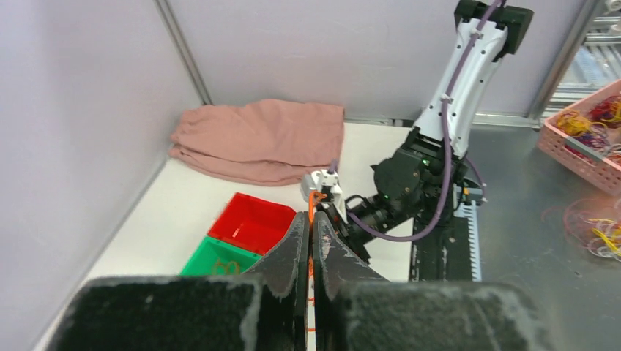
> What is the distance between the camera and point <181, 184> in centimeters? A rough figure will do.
~86 cm
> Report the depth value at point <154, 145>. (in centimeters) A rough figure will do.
~91 cm
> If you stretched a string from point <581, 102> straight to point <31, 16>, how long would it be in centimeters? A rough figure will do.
~119 cm
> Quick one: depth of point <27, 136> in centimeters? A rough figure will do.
~59 cm
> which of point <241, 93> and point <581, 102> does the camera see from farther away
point <241, 93>
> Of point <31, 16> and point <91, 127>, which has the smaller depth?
point <31, 16>
